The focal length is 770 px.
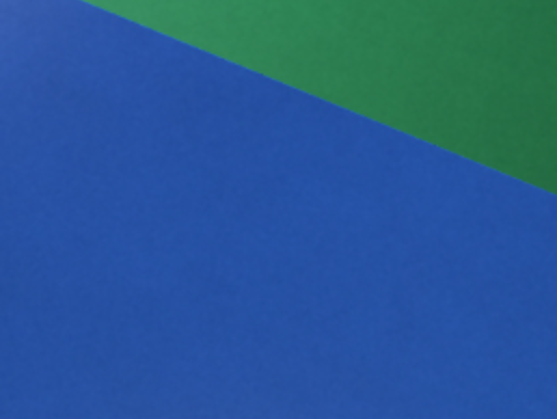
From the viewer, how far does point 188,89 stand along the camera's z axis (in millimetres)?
354

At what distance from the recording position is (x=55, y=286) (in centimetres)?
30.4

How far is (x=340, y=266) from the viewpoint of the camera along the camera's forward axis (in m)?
0.345

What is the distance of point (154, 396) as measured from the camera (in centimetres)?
30.0

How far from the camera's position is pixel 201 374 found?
1.015 feet

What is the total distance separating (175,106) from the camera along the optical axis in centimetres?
34.9

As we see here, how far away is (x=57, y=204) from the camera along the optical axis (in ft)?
1.037

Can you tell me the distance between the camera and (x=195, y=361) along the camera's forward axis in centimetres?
31.0

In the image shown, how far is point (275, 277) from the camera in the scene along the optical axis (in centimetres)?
33.4
